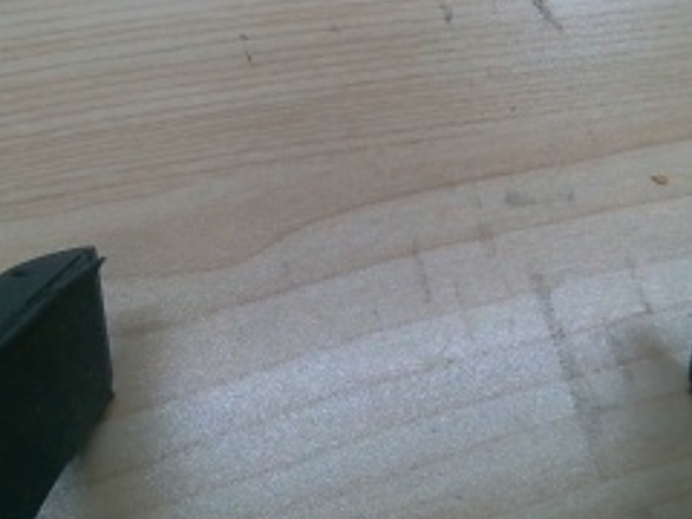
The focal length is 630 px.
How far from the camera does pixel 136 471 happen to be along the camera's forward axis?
0.304 ft

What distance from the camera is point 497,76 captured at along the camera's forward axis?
0.409 ft

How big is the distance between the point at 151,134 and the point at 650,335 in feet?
0.313

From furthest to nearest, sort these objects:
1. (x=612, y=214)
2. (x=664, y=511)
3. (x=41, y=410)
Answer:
(x=612, y=214) > (x=664, y=511) > (x=41, y=410)

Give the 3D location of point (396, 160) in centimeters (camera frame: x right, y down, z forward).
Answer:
(0.9, -1.9, 11.6)

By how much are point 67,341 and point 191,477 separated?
3.0 cm

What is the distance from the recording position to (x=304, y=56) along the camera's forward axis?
127 mm

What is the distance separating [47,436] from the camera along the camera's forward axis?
7.2cm

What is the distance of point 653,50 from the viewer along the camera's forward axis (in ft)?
0.420

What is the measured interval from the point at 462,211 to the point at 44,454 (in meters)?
0.075

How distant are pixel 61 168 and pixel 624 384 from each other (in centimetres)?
10.4

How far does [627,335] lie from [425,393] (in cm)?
3.5

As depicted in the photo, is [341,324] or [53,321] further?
[341,324]

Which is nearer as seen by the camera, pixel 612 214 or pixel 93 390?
pixel 93 390

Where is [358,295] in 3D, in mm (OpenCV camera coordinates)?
(2, 6, 105)

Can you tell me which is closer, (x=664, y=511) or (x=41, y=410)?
(x=41, y=410)

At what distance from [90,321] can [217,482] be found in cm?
3.1

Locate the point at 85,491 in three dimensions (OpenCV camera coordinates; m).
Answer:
(-0.038, 0.034, 0.091)

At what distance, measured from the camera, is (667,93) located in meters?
0.123

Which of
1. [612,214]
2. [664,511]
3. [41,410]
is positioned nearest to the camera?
[41,410]

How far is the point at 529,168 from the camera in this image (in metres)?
0.116

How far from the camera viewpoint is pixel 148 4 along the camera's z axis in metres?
0.133

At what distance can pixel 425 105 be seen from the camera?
122mm
